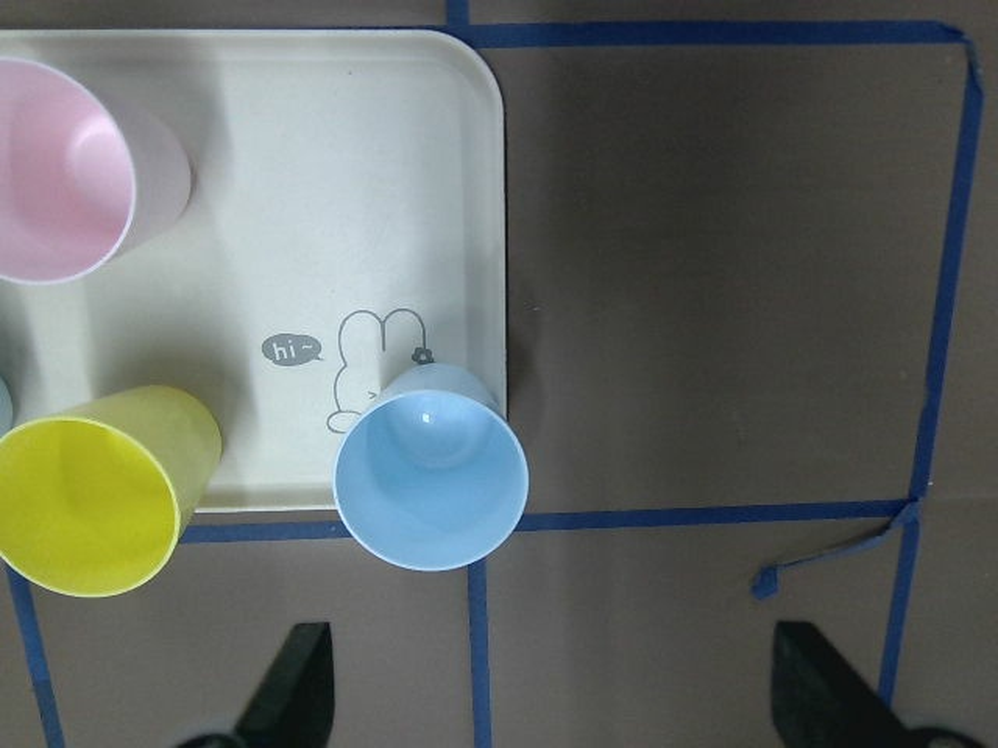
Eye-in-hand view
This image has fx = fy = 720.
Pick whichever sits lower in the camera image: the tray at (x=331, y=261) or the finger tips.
the finger tips

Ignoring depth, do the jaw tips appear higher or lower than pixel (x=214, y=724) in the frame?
higher

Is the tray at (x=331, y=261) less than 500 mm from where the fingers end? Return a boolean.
true

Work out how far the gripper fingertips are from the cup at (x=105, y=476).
roughly 260 mm

